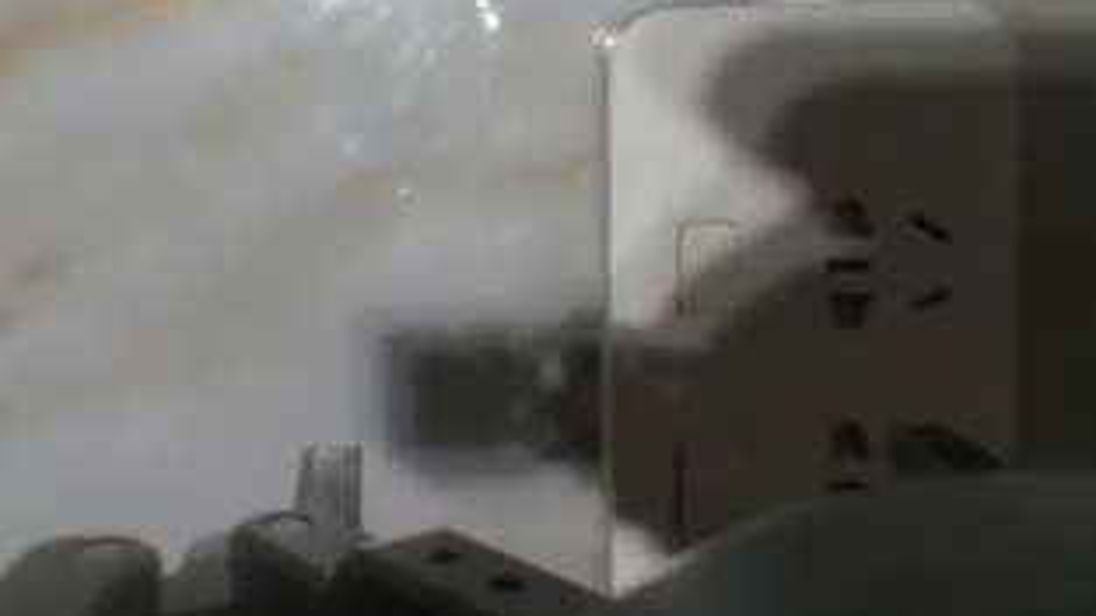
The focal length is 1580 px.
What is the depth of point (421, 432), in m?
0.332
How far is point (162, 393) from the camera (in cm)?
33.5
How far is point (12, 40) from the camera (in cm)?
33.1
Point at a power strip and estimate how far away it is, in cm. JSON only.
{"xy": [814, 113], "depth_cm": 29.4}
